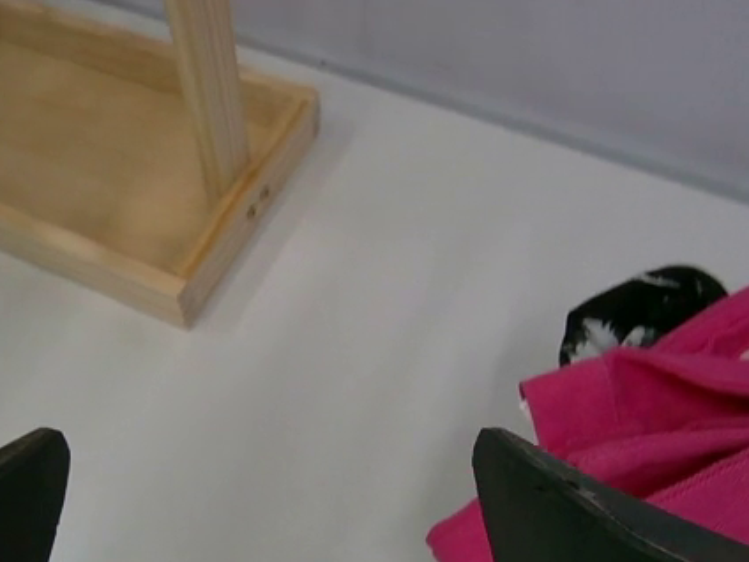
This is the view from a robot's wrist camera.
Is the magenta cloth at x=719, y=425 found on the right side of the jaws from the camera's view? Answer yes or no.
Yes
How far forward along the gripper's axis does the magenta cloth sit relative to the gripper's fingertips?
About 3.2 inches
